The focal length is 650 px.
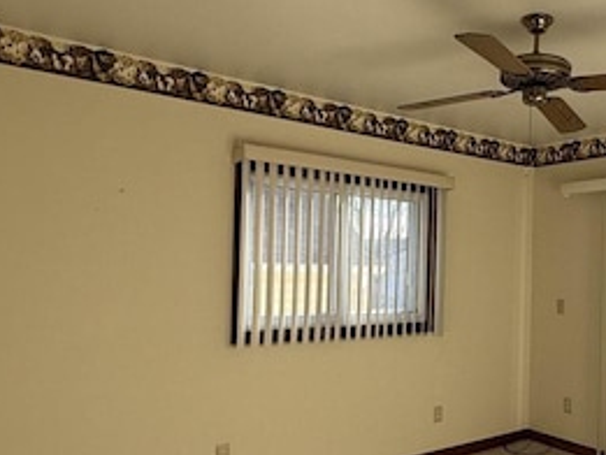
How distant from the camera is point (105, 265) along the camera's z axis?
3408 millimetres

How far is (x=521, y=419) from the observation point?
4.71 m

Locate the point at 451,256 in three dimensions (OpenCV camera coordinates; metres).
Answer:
(1.05, 0.20, 4.43)

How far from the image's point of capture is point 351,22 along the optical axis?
272 cm

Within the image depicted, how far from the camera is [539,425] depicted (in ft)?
15.1

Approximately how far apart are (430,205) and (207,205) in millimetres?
1481

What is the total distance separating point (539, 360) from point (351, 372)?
159 centimetres

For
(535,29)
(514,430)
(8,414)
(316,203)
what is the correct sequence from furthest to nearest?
(514,430) → (316,203) → (8,414) → (535,29)

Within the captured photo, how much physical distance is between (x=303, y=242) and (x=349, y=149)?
67 centimetres

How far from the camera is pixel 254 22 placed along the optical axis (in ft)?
9.42

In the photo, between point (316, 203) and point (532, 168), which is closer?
point (316, 203)

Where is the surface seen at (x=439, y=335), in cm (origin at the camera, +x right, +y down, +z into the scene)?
(95, 74, 435)

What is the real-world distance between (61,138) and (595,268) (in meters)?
3.25

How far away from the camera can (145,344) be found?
11.4 ft

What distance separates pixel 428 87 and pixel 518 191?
1.62m

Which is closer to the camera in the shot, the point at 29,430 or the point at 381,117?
the point at 29,430

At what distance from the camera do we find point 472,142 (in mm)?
4511

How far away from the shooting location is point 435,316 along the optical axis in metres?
4.32

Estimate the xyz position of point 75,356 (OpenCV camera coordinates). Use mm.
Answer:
(-984, 605, 3335)

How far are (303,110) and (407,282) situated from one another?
1.27 metres

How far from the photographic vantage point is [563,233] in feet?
14.7

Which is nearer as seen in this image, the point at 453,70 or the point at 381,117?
the point at 453,70

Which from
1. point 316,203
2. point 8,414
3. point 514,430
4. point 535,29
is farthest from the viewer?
point 514,430
